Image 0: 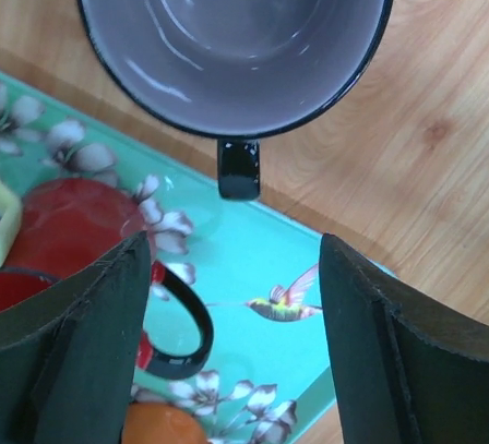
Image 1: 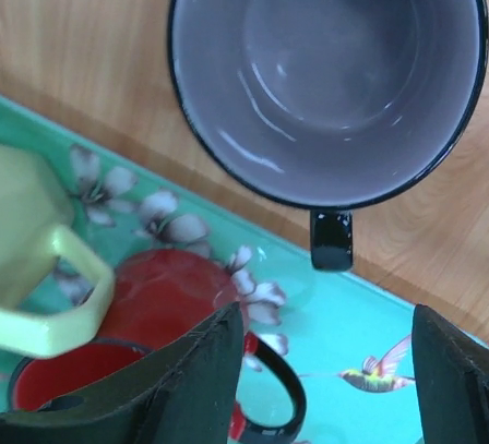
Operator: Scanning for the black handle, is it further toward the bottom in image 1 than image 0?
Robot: Yes.
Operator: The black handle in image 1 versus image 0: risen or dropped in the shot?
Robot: Dropped.
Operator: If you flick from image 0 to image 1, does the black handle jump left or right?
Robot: Right.
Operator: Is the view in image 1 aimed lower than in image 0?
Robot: No.
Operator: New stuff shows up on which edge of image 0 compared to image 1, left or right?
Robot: Right.
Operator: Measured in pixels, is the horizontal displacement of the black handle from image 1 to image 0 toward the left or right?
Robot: Left.
